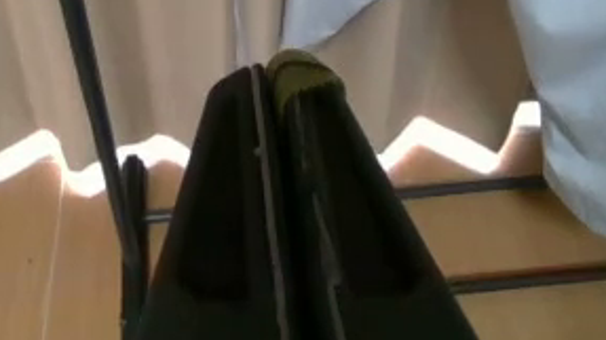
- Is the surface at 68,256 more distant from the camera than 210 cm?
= no
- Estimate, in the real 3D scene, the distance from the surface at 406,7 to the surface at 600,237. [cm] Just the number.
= 47.1
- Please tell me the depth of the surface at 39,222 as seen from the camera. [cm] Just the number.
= 101.8
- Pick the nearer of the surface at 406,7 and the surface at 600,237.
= surface at 406,7
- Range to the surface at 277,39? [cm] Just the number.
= 85.9
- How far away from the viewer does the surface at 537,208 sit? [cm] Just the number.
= 109.4
